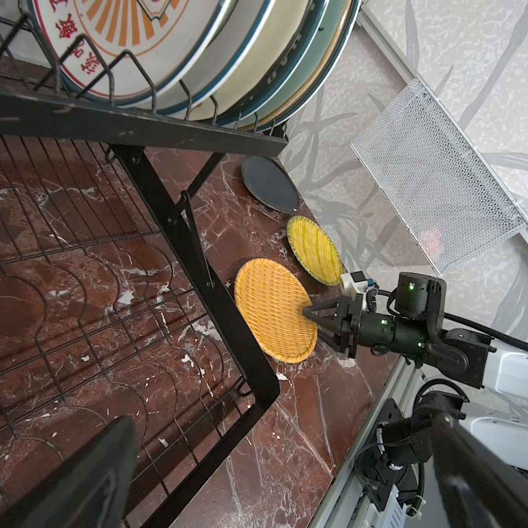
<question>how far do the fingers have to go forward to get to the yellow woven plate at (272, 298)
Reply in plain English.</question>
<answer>In the pointing direction, the distance still to close between the jaws and the yellow woven plate at (272, 298) is 37.7 cm.</answer>
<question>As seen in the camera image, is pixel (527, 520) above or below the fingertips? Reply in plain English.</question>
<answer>Pixel (527, 520) appears below the fingertips in the camera image.</answer>
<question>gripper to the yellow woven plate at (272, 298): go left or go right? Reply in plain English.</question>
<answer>With the gripper as reference, the yellow woven plate at (272, 298) sits to the left.</answer>
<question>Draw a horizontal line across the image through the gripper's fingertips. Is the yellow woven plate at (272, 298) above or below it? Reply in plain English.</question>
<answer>The yellow woven plate at (272, 298) appears above the gripper's fingertips in the image.</answer>
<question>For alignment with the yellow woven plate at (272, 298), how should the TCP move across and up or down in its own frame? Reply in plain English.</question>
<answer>The in-plane displacement from the gripper axis to the yellow woven plate at (272, 298) amounts to 2.0 cm to the left and 20.0 cm down.</answer>
